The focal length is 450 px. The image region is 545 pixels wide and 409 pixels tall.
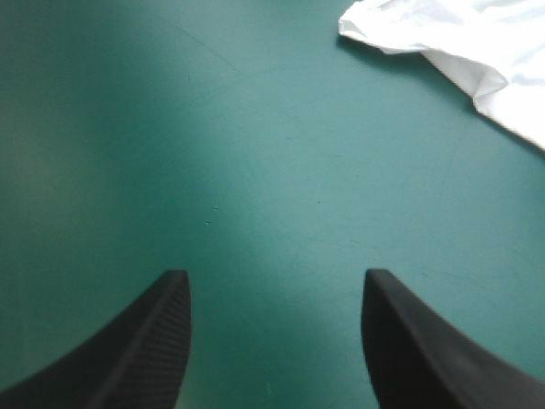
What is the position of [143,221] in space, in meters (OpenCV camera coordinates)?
(-0.109, 0.014, 0.390)

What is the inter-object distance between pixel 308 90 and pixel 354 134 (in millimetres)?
59

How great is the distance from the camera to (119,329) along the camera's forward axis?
8.8cm

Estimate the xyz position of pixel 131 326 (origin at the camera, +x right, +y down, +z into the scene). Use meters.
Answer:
(-0.027, 0.023, 0.089)

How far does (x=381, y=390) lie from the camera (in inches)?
4.22

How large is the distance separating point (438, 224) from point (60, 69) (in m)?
0.368

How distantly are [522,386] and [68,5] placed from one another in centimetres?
49.6

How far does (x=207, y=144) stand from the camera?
403 millimetres

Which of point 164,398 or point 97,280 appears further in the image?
point 97,280

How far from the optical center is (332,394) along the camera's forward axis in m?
0.350

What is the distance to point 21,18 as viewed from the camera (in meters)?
0.444

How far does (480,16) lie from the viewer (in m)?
0.407

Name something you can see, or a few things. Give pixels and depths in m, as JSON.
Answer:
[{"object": "T-shirt", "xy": [463, 29], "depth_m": 0.402}]

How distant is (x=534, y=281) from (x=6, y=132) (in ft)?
1.523

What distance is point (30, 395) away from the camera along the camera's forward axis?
67 mm

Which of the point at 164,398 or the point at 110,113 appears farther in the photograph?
the point at 110,113

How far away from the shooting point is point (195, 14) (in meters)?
0.436

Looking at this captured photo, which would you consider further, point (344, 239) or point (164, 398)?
point (344, 239)
